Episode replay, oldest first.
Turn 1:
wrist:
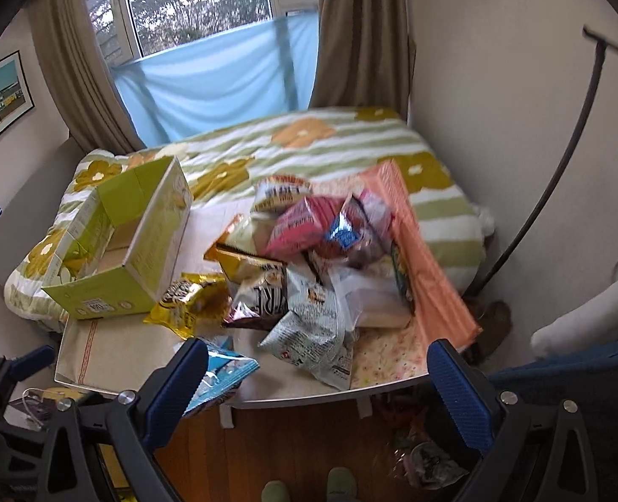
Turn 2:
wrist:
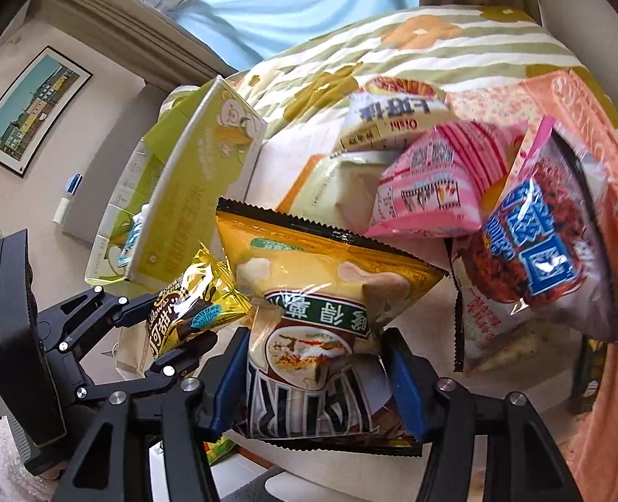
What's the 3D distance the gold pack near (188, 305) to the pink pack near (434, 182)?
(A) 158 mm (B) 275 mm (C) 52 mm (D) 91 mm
A
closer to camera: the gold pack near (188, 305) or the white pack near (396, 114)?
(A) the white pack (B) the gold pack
B
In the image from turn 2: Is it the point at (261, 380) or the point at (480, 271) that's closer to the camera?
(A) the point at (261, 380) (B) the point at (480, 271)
A
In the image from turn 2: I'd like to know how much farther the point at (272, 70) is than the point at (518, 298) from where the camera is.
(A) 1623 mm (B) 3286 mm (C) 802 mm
C
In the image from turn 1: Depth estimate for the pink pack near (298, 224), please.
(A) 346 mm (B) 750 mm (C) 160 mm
A
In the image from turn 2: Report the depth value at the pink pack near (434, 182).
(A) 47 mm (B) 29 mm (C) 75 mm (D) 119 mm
D
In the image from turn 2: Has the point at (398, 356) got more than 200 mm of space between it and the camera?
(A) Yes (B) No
B
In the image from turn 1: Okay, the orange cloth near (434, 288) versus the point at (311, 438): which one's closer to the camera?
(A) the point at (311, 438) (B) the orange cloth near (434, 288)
B
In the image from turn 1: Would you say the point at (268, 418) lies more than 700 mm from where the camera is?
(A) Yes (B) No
A
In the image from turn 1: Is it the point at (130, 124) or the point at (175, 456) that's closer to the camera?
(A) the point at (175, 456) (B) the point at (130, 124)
A
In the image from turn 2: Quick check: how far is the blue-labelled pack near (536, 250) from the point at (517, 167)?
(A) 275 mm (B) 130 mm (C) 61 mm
C
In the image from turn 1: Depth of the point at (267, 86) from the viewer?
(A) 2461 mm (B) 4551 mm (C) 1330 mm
C
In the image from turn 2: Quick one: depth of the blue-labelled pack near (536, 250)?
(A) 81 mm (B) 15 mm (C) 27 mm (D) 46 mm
A
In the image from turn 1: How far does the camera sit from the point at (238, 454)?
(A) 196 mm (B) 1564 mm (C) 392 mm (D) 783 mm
D
